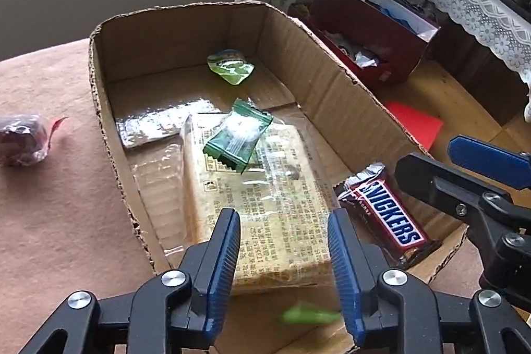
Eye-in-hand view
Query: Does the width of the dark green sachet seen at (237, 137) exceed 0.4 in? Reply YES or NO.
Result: YES.
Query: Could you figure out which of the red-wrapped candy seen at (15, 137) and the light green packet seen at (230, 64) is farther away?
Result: It would be the light green packet.
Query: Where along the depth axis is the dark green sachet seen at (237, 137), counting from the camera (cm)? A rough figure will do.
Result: That's 18 cm.
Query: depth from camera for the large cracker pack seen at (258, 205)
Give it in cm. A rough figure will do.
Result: Depth: 16 cm.
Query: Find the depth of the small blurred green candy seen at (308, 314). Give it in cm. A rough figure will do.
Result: The depth is 16 cm.
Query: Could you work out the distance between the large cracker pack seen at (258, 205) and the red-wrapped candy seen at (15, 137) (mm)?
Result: Somewhere around 167 mm.
